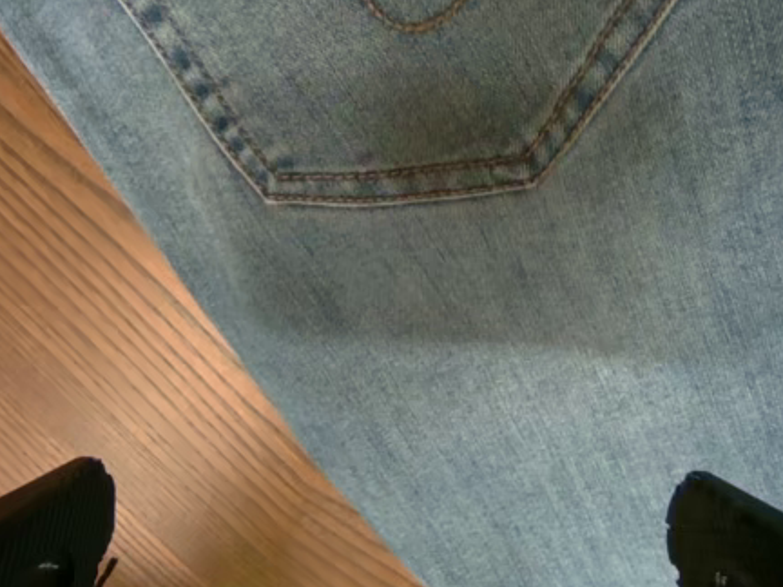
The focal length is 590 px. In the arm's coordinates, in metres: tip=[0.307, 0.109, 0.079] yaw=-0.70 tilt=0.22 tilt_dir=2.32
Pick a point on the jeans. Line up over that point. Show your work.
Jeans: pixel (548, 196)
Spot straight below the gripper: (455, 290)
Offset right in the picture ≈ 0.022 m
Offset up in the picture ≈ 0.029 m
Picture right, in the arm's axes = (cos(yaw), sin(yaw)) = (cos(-0.70), sin(-0.70)) = (0.765, -0.644)
Picture up, in the arm's axes = (-sin(yaw), cos(yaw)) = (0.644, 0.765)
Move = offset right * picture right + offset up * picture up = 0.022 * (0.765, -0.644) + 0.029 * (0.644, 0.765) = (0.036, 0.008) m
Target = tip + move = (0.307, 0.109) + (0.036, 0.008) = (0.343, 0.117) m
Length of the move = sqrt(0.036^2 + 0.008^2) = 0.037 m
Lined up before the move (within 0.02 m)? 0.037 >= 0.02, so no
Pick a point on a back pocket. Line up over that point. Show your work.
Back pocket: pixel (396, 78)
Spot straight below the gripper: (455, 290)
Offset right in the picture ≈ -0.016 m
Offset up in the picture ≈ 0.057 m
Picture right, in the arm's axes = (cos(yaw), sin(yaw)) = (cos(-0.70), sin(-0.70)) = (0.765, -0.644)
Picture up, in the arm's axes = (-sin(yaw), cos(yaw)) = (0.644, 0.765)
Move = offset right * picture right + offset up * picture up = -0.016 * (0.765, -0.644) + 0.057 * (0.644, 0.765) = (0.024, 0.054) m
Target = tip + move = (0.307, 0.109) + (0.024, 0.054) = (0.331, 0.163) m
Length of the move = sqrt(0.024^2 + 0.054^2) = 0.059 m
Lined up before the move (within 0.02 m)? 0.059 >= 0.02, so no
